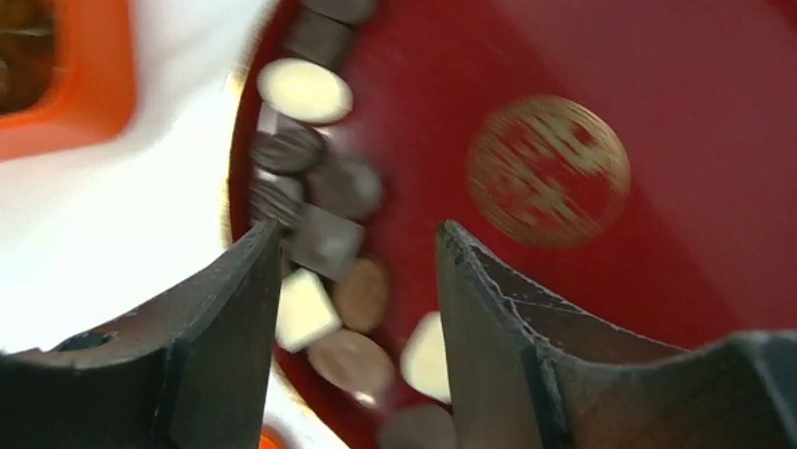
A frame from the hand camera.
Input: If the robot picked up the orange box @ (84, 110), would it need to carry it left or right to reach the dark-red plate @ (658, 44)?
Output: right
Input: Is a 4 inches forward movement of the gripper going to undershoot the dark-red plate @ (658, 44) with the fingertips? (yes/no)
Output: Yes.
